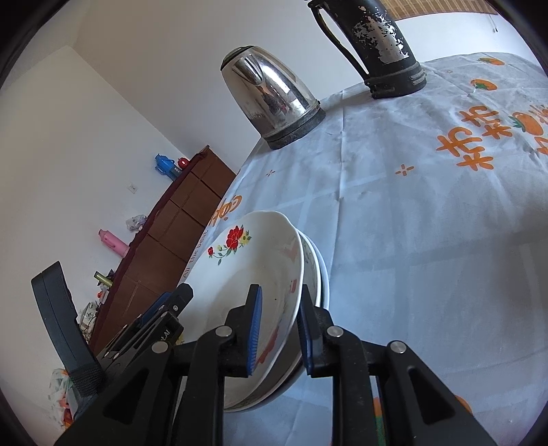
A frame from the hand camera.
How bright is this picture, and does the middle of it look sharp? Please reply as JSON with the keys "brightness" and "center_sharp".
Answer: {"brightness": "well lit", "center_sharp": true}
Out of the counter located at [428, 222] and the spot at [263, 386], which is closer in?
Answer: The spot at [263, 386] is the nearer one.
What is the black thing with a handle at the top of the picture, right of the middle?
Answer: It's a dark jug-like vessel with a handle and worn, silvery patches on its side.
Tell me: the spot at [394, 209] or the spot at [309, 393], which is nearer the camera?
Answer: The spot at [309, 393] is closer.
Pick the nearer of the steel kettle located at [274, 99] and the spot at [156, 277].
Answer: The steel kettle located at [274, 99] is nearer.
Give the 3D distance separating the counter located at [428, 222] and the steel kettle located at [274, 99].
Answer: Around 37.8 cm.
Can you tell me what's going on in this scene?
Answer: A black gripper is positioned around some upright plates, the front one white with red flowers, above a table covered by a pale cloth with orange designs. A shiny metal kettle and a dark, worn vessel with a handle stand further back. To the left is a brown piece of furniture with a few small items on top, against a white wall.
